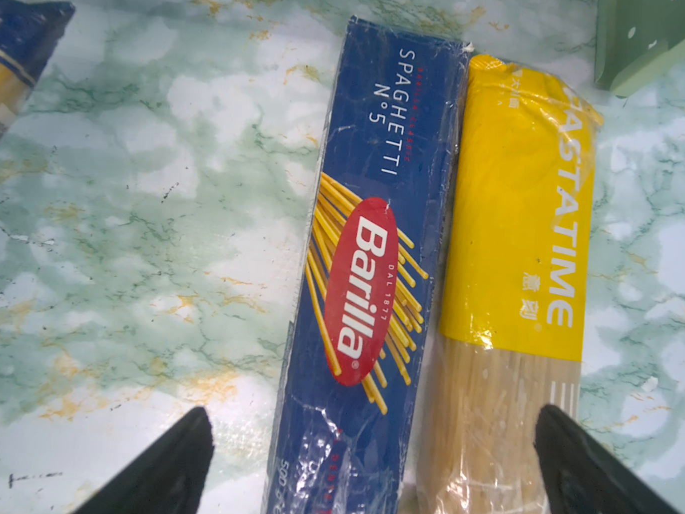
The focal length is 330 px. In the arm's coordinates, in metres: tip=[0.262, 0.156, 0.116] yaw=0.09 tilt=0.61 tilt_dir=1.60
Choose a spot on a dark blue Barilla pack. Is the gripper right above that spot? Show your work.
Dark blue Barilla pack: pixel (354, 348)
Going straight down, the gripper lands at: (364, 369)
Error right in the image ≈ -0.005 m
Error up in the image ≈ 0.010 m
Image right, in the arm's axes = (cos(yaw), sin(yaw)) = (cos(0.09), sin(0.09)) = (0.996, 0.090)
Image up, in the arm's axes = (-sin(yaw), cos(yaw)) = (-0.090, 0.996)
Move = error right × image right + error up × image up = -0.005 × (0.996, 0.090) + 0.010 × (-0.090, 0.996) = (-0.006, 0.010) m
Goal = tip + move = (0.262, 0.156) + (-0.006, 0.010) = (0.256, 0.166) m
Length of the move = √((-0.006)² + 0.010²) = 0.012 m
Lined up (within 0.02 m)? 0.012 < 0.02, so yes
